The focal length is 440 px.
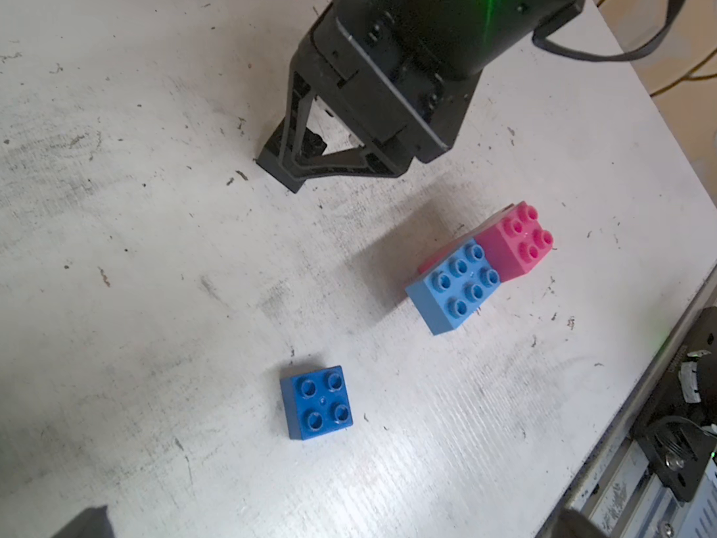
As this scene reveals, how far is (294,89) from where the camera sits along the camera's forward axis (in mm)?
194

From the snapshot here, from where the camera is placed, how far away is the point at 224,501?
21.3 centimetres

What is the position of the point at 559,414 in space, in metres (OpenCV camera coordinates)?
(0.151, 0.103, 0.339)

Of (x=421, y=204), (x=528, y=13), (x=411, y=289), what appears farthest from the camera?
(x=421, y=204)

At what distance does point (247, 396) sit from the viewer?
23.3 centimetres

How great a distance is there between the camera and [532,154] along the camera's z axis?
41.1cm

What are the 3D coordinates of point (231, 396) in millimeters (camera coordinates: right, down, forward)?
(-69, 64, 229)

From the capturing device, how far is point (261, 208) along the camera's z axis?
268 mm

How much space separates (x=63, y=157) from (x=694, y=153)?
28.31 inches

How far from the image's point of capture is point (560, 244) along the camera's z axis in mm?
392

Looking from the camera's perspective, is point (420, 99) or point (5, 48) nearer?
point (420, 99)

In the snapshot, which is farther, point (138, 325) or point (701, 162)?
point (701, 162)

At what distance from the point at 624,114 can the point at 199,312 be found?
504 mm

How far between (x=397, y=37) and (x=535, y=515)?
0.960 feet

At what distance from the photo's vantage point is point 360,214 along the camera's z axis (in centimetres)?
30.2

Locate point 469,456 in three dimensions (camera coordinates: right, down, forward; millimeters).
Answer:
(72, 116, 291)

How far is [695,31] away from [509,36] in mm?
560

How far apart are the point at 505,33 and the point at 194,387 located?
205mm

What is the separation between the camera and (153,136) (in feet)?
0.814

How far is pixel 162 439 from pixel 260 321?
76 millimetres

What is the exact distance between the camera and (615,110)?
503mm

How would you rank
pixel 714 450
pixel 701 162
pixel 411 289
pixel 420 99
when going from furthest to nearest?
pixel 701 162, pixel 714 450, pixel 411 289, pixel 420 99

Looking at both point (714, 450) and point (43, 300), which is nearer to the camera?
point (43, 300)
